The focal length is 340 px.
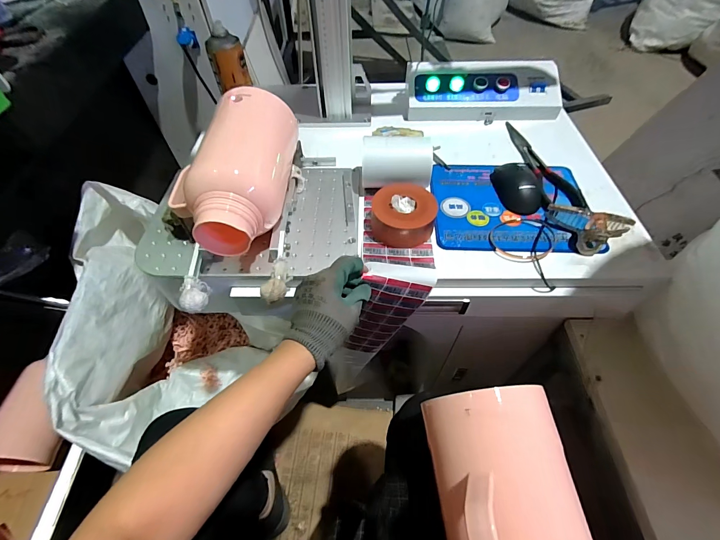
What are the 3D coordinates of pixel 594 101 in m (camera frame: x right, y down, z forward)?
(0.776, -0.557, 1.114)

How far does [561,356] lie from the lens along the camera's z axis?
1.869 ft

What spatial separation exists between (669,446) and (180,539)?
56.5cm

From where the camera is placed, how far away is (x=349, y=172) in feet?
1.935

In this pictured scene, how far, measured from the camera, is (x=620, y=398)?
477 mm

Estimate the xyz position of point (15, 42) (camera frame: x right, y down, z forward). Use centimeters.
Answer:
(-66.1, -43.7, 64.6)

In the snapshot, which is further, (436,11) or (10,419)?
(436,11)

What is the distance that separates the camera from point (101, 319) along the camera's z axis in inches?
24.91

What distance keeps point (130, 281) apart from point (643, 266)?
956 mm

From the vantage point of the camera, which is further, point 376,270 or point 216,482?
point 376,270

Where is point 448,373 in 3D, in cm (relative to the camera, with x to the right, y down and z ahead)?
(19.5, 22.8, 74.0)

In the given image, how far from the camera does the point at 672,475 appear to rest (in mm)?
415

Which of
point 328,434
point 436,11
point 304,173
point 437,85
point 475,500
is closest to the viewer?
point 475,500

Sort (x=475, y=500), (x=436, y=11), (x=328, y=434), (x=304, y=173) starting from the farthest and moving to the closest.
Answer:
(x=436, y=11) → (x=328, y=434) → (x=304, y=173) → (x=475, y=500)

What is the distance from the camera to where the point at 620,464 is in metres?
0.442

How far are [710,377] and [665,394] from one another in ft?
0.273

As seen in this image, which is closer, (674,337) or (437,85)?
(674,337)

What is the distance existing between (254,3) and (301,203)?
4.493 feet

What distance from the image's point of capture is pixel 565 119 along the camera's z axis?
0.691m

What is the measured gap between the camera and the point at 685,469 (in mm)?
414

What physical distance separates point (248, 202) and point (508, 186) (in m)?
0.406

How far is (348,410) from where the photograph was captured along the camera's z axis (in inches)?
33.96

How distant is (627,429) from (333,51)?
2.444 feet
